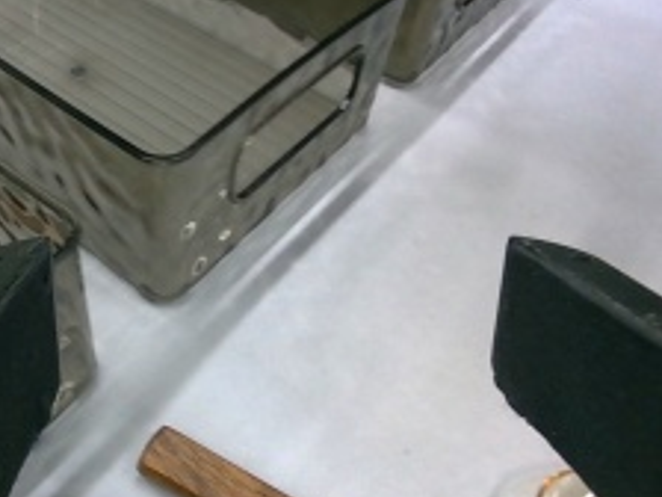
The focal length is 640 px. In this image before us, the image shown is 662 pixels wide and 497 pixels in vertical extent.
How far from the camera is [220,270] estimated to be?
249 mm

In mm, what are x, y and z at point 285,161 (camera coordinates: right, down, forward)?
(-18, -34, 249)

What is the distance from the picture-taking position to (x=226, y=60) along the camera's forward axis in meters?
0.334

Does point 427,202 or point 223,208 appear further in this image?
point 427,202

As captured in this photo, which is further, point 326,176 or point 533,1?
point 533,1

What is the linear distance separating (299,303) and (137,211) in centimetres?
7.7

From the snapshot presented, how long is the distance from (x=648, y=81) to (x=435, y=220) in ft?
0.598

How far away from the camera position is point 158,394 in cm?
21.2

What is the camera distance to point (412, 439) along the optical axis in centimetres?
22.2

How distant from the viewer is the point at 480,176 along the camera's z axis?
311mm

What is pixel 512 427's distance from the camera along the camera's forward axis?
233 millimetres

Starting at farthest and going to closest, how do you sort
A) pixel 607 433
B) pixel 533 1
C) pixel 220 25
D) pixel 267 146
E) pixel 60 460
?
pixel 533 1 > pixel 220 25 > pixel 267 146 > pixel 60 460 > pixel 607 433

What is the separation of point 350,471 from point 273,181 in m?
0.108

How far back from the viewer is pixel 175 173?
0.592 feet

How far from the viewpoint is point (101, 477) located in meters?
0.191

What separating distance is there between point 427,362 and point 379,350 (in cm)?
1.7

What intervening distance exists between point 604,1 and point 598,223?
8.13 inches

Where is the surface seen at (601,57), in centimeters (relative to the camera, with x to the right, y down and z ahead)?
(15.2, -11.0, 39.4)

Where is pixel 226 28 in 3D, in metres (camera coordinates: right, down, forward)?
(-0.057, -0.119, 0.338)

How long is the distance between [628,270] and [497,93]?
0.386 ft

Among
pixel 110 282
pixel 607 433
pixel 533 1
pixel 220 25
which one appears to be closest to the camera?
pixel 607 433

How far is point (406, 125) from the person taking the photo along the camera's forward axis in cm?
32.6

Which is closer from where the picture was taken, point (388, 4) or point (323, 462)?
point (323, 462)
